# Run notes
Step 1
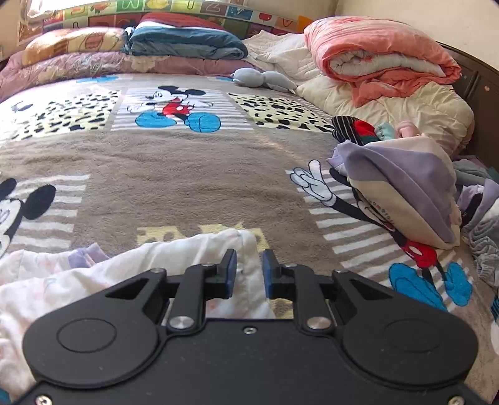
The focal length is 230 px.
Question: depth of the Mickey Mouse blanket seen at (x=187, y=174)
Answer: 31.4 centimetres

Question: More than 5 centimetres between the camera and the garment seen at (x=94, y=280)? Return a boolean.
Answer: true

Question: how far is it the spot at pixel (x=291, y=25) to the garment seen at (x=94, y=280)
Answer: 173.7 centimetres

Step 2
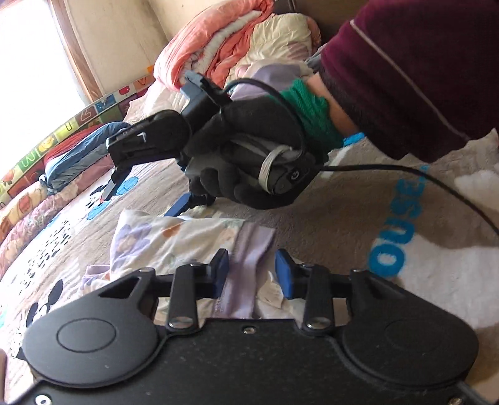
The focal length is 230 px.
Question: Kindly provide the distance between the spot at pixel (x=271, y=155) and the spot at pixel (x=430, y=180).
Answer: 24.2 centimetres

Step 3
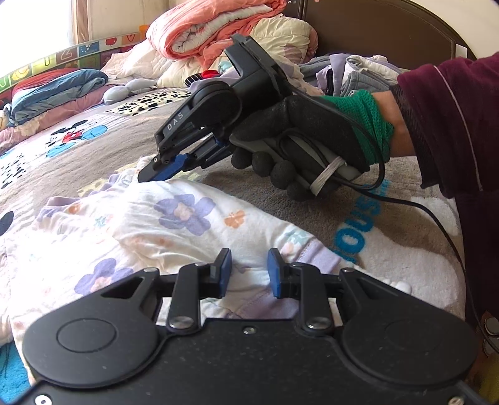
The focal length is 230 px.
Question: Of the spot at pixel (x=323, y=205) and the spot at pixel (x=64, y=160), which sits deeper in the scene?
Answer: the spot at pixel (x=64, y=160)

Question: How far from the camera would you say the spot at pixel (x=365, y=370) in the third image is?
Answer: 3.9 centimetres

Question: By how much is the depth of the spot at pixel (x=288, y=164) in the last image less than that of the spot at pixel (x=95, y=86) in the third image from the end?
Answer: 39.0 centimetres

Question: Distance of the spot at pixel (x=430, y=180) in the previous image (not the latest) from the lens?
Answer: 24.7 centimetres

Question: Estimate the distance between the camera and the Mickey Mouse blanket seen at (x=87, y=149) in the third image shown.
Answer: 38.3 centimetres

